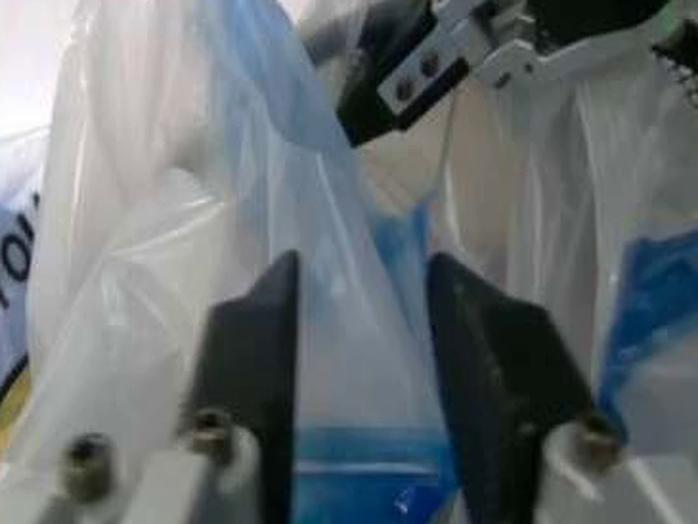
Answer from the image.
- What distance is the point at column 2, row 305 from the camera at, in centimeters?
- The depth is 41 cm.
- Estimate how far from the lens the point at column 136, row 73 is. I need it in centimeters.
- About 16 cm from the camera.
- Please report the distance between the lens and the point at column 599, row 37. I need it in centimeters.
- Looks like 15 cm.
